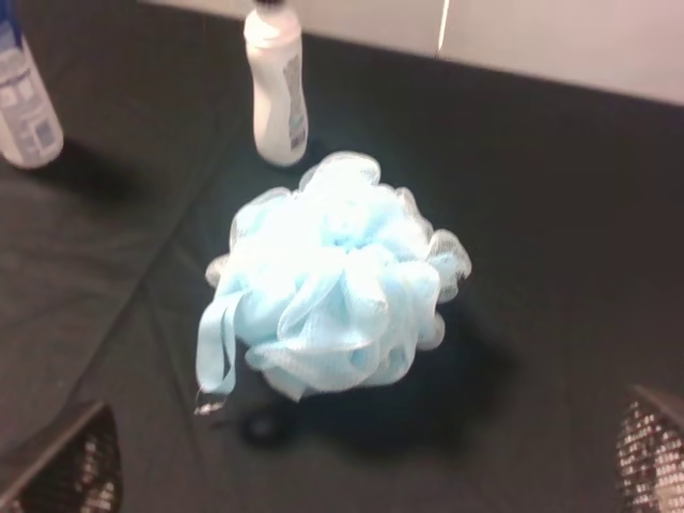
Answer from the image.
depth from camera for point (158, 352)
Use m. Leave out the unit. 0.430
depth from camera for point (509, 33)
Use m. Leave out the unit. 0.612
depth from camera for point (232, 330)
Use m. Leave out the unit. 0.345
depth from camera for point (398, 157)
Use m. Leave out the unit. 0.561
